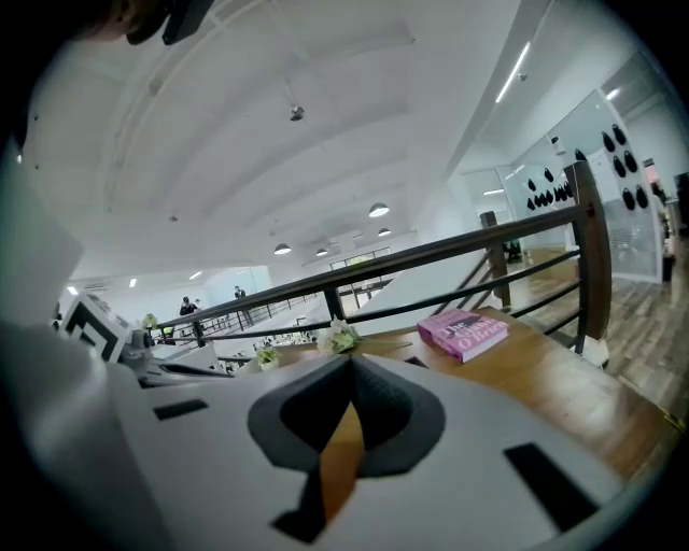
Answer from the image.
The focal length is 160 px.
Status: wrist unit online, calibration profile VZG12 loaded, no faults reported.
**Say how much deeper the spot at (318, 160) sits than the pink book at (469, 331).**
Around 9.0 ft, I think.

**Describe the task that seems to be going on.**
The gripper seems to be about to pick up or move something on the wooden table, perhaps the book or the flower.

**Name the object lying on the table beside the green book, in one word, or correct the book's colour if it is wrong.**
Pink

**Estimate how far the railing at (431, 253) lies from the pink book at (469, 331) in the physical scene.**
Roughly 1.1 ft.

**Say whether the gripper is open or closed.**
Closed or nearly closed

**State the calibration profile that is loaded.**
The loaded calibration profile is VZG12.

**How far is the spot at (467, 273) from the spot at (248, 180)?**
Approximately 14.6 ft.

